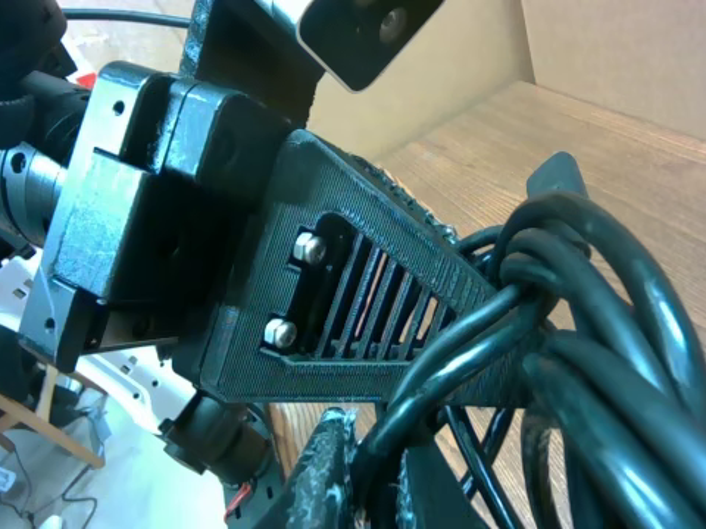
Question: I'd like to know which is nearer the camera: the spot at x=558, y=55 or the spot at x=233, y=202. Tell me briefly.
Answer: Looks like the spot at x=233, y=202.

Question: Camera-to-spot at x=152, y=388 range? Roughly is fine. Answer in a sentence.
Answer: The depth is 451 mm.

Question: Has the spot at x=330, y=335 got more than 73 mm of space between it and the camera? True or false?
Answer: True.

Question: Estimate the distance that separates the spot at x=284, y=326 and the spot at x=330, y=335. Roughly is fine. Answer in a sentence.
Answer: They're about 11 mm apart.

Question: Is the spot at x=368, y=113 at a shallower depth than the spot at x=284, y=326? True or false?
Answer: False.

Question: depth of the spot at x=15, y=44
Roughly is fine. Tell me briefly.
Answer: Depth: 139 mm.

